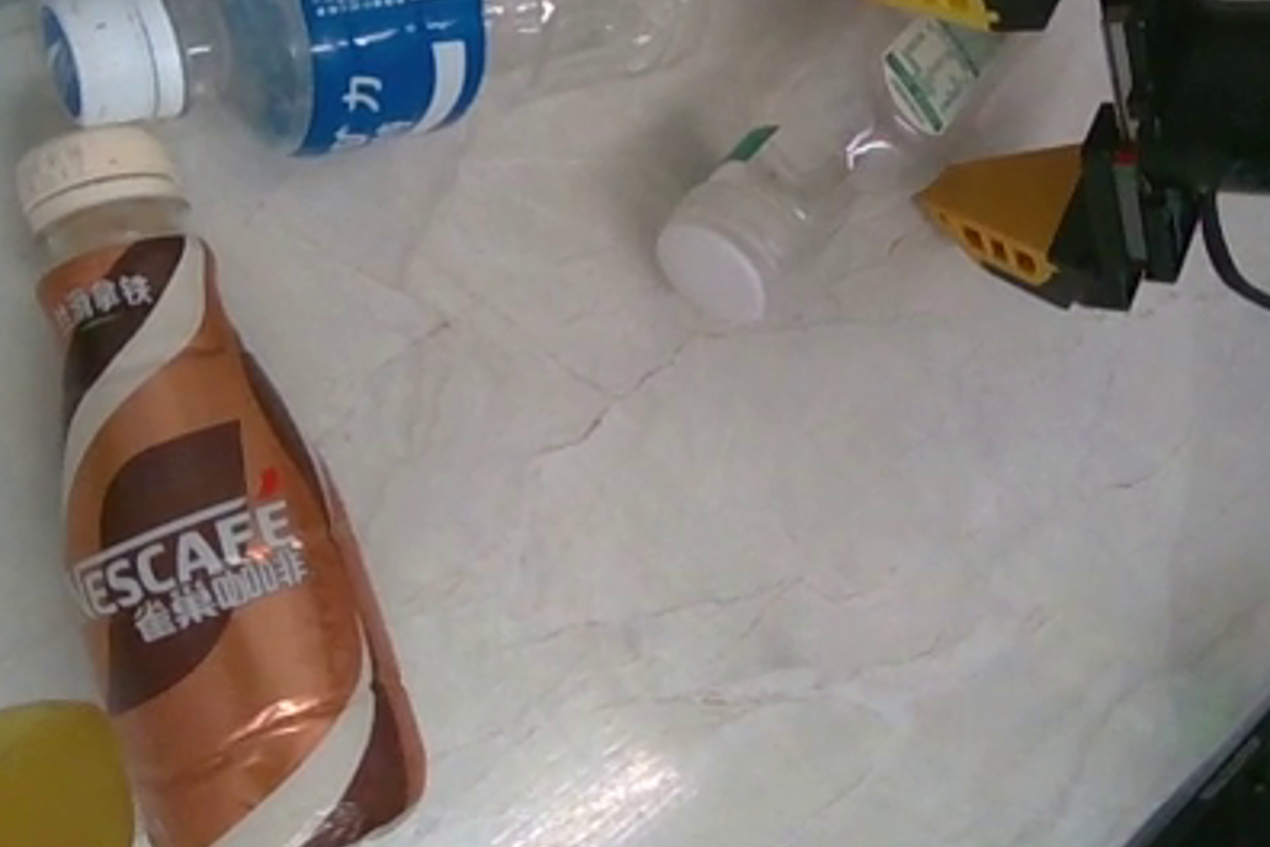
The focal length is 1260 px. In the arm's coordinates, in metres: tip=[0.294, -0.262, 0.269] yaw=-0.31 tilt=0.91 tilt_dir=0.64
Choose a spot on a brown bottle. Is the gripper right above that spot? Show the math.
Brown bottle: at (242, 656)
Going straight down, the gripper lands at: (150, 665)
Gap right in the picture ≈ 0.015 m
Gap up in the picture ≈ 0.002 m
Picture right, in the arm's axes = (cos(yaw), sin(yaw)) = (cos(-0.31), sin(-0.31)) = (0.952, -0.305)
Picture up, in the arm's axes = (-sin(yaw), cos(yaw)) = (0.305, 0.952)
Move = gap right * picture right + gap up * picture up = 0.015 * (0.952, -0.305) + 0.002 * (0.305, 0.952) = (0.015, -0.003) m
New position = tip + move = (0.294, -0.262) + (0.015, -0.003) = (0.309, -0.265) m
Length of the move = sqrt(0.015^2 + (-0.003)^2) = 0.015 m
Lined up (within 0.02 m)? 0.015 < 0.02, so yes
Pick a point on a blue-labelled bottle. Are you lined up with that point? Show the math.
Blue-labelled bottle: at (351, 14)
Going straight down, the gripper lands at: (150, 665)
Gap right in the picture ≈ 0.024 m
Gap up in the picture ≈ 0.138 m
Picture right, in the arm's axes = (cos(yaw), sin(yaw)) = (cos(-0.31), sin(-0.31)) = (0.952, -0.305)
Picture up, in the arm's axes = (-sin(yaw), cos(yaw)) = (0.305, 0.952)
Move = gap right * picture right + gap up * picture up = 0.024 * (0.952, -0.305) + 0.138 * (0.305, 0.952) = (0.065, 0.124) m
New position = tip + move = (0.294, -0.262) + (0.065, 0.124) = (0.359, -0.138) m
Length of the move = sqrt(0.065^2 + 0.124^2) = 0.140 m
Lined up (within 0.02 m)? 0.140 >= 0.02, so no
